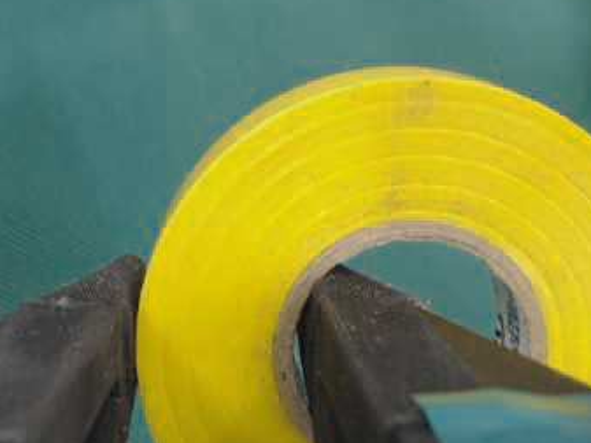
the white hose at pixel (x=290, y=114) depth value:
No white hose in this image
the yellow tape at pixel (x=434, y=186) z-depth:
0.13 m
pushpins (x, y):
Not found
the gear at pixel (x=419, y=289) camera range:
Gear not found
